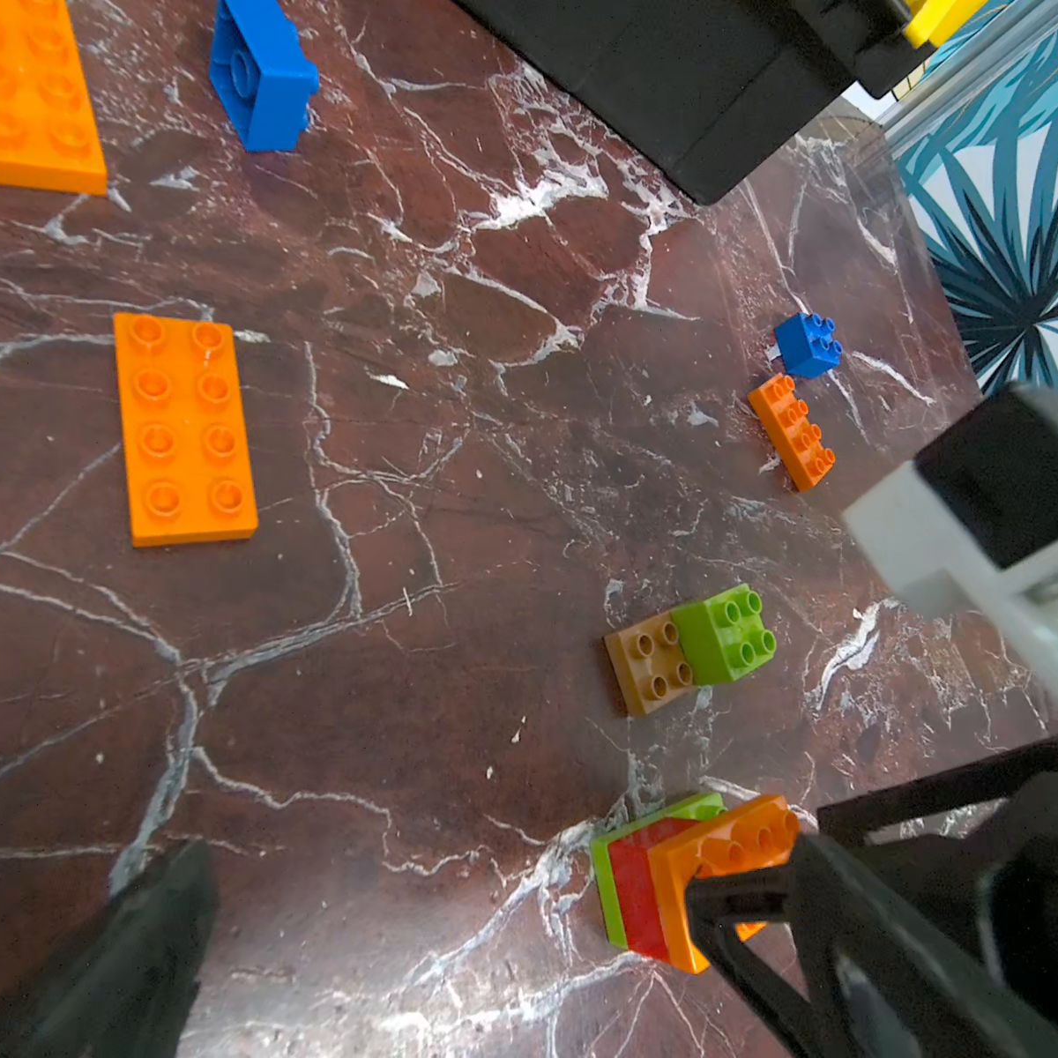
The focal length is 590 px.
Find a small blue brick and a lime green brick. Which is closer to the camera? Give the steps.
Small blue brick: pixel (808, 350), depth: about 38.0 cm
Lime green brick: pixel (726, 637), depth: about 24.1 cm
Comparison: 24.1 < 38.0
Answer: lime green brick
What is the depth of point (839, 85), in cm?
31.2
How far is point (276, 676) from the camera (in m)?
0.17
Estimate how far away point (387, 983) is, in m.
0.17
